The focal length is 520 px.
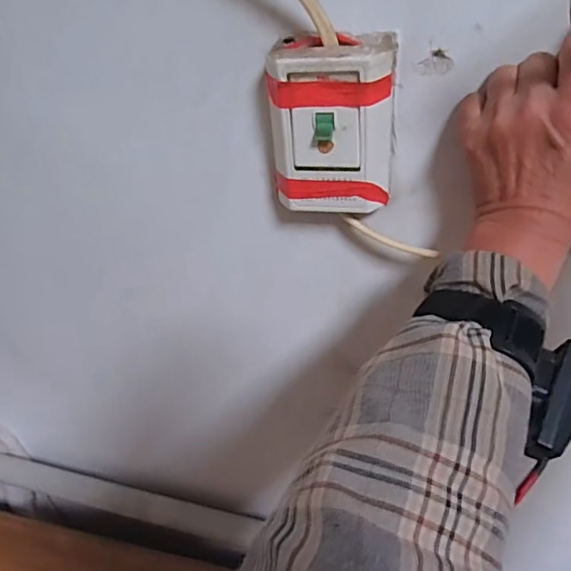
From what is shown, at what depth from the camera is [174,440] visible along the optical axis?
23.52 inches

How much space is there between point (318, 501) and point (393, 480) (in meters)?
0.036

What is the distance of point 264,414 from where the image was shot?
1.854ft

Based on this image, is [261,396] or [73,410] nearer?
[261,396]

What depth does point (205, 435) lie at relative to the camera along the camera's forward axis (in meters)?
0.588

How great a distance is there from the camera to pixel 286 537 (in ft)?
0.773

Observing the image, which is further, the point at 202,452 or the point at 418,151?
the point at 202,452

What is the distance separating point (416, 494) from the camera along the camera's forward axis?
0.232 metres

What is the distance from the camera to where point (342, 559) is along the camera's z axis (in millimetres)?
215

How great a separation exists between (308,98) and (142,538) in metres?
0.713

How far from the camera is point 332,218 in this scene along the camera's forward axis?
1.389 feet

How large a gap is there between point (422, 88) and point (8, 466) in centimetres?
68.0

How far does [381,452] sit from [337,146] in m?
0.211

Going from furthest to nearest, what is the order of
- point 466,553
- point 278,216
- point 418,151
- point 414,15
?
point 278,216
point 418,151
point 414,15
point 466,553

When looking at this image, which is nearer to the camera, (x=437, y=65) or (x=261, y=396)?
(x=437, y=65)

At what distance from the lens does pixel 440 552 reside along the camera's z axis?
0.223 m

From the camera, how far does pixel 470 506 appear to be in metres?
0.236

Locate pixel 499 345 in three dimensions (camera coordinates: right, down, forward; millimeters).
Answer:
(117, 33, 286)

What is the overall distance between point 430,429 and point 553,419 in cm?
9.6

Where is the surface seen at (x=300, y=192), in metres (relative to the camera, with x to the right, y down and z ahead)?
(0.011, -0.070, 0.393)

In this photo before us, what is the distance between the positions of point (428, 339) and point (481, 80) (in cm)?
19.1

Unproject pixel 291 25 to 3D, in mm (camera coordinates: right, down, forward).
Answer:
(4, -184, 368)

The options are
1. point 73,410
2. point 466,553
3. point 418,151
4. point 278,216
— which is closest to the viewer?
point 466,553
